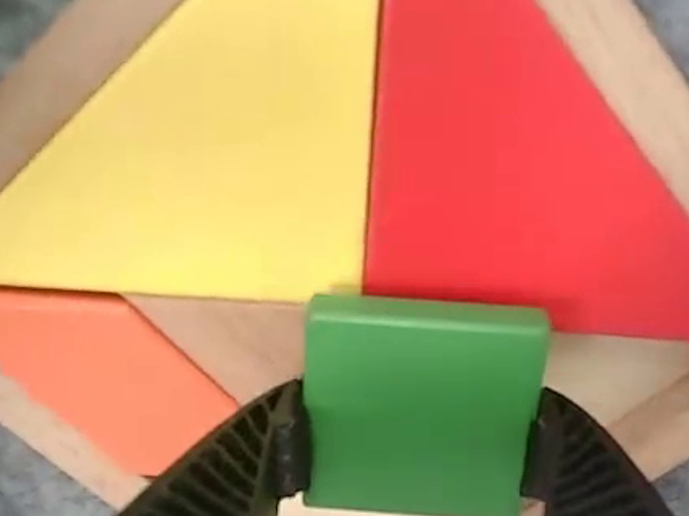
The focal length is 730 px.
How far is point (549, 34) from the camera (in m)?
0.110
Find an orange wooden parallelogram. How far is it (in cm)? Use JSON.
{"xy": [86, 368], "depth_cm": 13.8}
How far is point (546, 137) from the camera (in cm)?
11.7
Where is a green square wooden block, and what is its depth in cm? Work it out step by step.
Position in the image: (423, 400)
Edges: (304, 399), (534, 416)
Span in pixels = √((534 - 304)² + (416 - 399)²) = 231 px
Physical span ≈ 4.0 cm
Depth = focal length · physical span / span in pixels = 730 · 4.0 / 231 = 12.6 cm
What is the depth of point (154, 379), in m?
0.139
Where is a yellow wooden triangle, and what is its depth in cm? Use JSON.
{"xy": [215, 134], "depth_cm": 12.0}
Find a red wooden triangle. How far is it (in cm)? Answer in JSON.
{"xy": [504, 150], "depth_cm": 11.9}
